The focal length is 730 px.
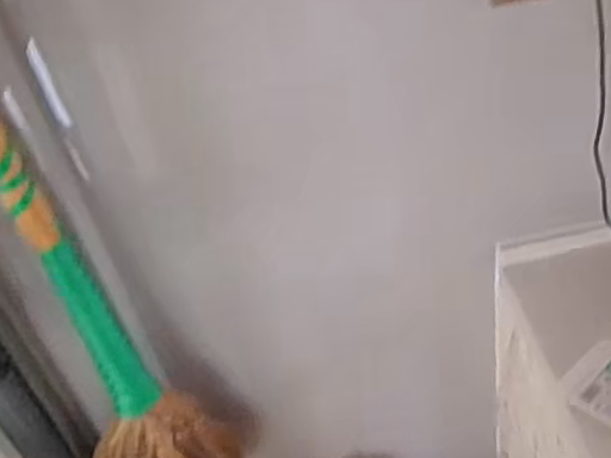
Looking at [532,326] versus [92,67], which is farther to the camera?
[92,67]

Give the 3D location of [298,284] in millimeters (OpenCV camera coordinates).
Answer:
(-12, 129, 1728)

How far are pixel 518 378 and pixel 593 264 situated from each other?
26.4 cm

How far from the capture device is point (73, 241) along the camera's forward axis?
3.464ft

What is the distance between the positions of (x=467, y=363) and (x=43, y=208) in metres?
1.001

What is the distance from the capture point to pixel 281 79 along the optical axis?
1575 millimetres

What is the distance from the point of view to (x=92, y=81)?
5.901ft

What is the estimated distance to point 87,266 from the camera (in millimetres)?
1084

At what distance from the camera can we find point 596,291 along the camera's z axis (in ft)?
3.796

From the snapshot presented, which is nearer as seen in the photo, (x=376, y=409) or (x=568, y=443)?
(x=568, y=443)

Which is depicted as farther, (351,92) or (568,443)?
(351,92)

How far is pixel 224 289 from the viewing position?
176.1 centimetres

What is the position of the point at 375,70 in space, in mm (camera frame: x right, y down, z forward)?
(144, -323, 1493)

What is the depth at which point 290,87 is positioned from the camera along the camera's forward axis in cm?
158.3

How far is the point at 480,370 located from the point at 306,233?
19.91 inches

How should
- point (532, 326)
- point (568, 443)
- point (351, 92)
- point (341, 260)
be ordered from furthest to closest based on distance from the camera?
1. point (341, 260)
2. point (351, 92)
3. point (532, 326)
4. point (568, 443)

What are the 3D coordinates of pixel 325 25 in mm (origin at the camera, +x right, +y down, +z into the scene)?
(42, -412, 1491)

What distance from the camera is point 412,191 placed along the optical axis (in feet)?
5.187

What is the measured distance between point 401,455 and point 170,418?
643 mm

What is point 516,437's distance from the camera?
4.602 feet

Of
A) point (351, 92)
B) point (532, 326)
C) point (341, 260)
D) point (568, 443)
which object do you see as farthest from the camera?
point (341, 260)

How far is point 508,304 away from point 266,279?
2.232ft

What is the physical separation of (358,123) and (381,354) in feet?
1.753
